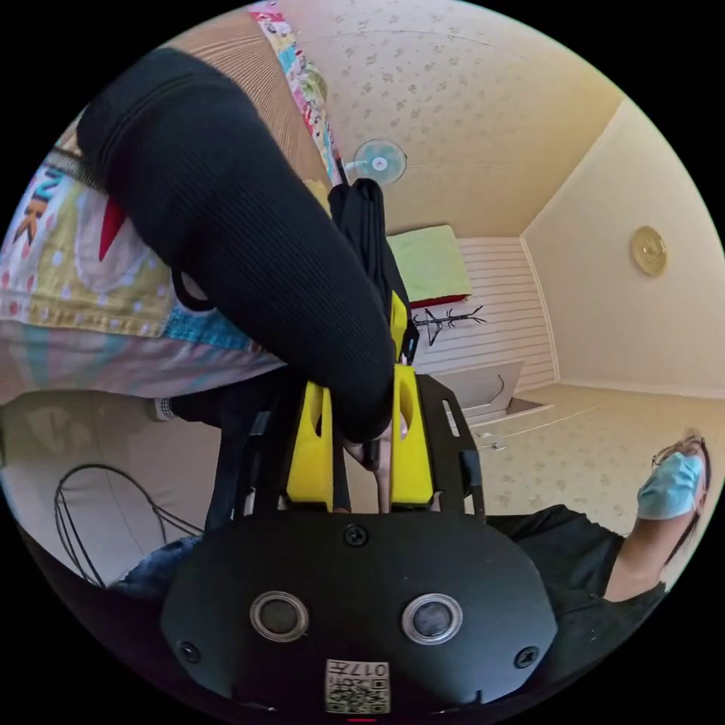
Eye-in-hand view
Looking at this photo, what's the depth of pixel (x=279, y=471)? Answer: 6.7 cm
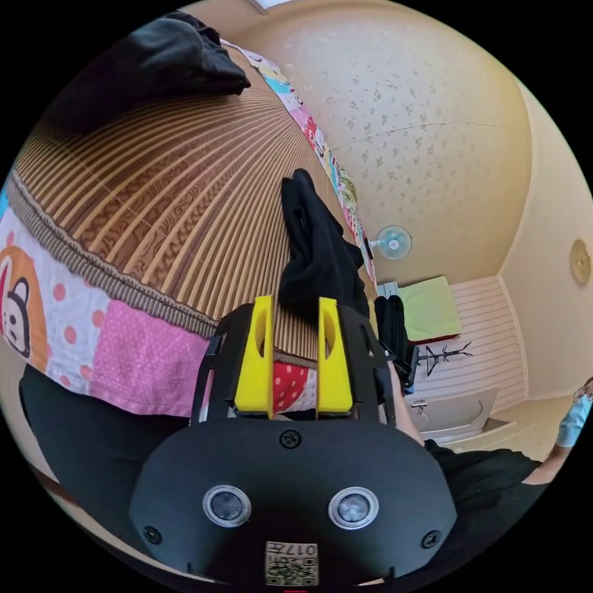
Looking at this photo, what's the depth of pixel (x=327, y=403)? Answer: 6.2 cm
